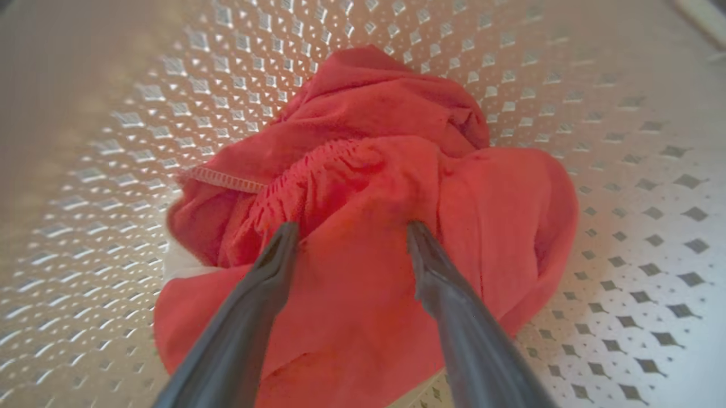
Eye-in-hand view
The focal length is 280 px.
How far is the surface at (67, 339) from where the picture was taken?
12.9 cm from the camera.
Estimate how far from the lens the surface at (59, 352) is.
The depth is 12.6 cm.
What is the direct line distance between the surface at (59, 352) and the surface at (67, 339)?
About 0.7 cm, straight-line.
